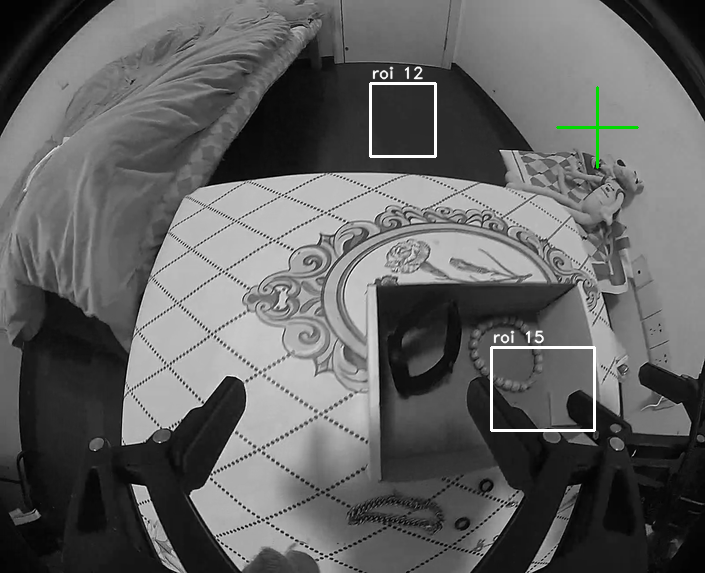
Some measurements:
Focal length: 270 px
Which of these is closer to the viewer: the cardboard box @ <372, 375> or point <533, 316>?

the cardboard box @ <372, 375>

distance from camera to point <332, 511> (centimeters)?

17.0cm

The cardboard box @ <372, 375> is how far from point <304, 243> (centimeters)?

17.0cm

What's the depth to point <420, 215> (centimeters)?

28.3cm

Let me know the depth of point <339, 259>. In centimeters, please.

26.1cm

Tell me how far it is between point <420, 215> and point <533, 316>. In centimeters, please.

16.2cm

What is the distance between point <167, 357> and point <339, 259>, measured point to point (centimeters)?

20.4cm

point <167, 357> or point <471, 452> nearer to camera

point <471, 452>

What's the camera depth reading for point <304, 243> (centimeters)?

27.0cm

